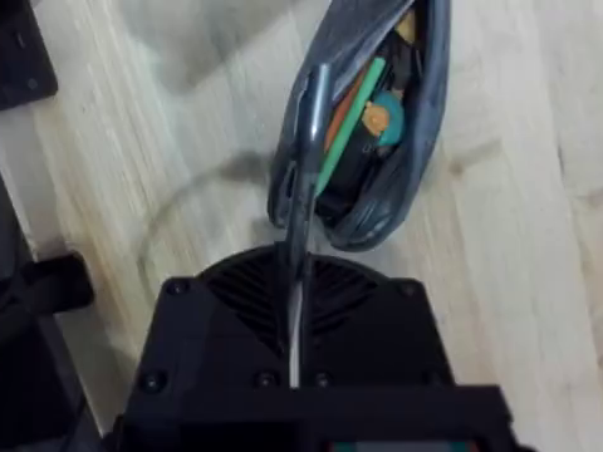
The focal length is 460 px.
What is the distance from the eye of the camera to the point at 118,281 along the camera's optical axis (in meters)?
0.39

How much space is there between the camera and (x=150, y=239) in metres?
0.39

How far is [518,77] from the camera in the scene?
0.37 meters

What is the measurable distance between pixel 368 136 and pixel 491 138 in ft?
0.36

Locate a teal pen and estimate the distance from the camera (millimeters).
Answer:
(358, 98), 336 millimeters

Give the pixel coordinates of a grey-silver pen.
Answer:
(308, 177)

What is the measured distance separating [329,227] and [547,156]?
0.19 metres

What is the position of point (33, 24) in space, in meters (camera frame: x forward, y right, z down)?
(0.348, -0.208, -0.157)

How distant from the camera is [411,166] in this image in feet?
0.98

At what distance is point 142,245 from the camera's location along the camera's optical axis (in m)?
0.39

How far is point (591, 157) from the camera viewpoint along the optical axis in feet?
1.25

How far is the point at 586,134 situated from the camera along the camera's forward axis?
1.243ft

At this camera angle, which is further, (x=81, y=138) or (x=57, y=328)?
(x=57, y=328)

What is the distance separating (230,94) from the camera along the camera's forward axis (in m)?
0.37

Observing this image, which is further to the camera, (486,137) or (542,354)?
(542,354)

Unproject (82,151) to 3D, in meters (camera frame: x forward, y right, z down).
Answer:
(0.373, -0.181, -0.062)

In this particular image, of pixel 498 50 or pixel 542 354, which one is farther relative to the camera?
pixel 542 354

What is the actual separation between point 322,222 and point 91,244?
0.648 feet

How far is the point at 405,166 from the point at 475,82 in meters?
0.12
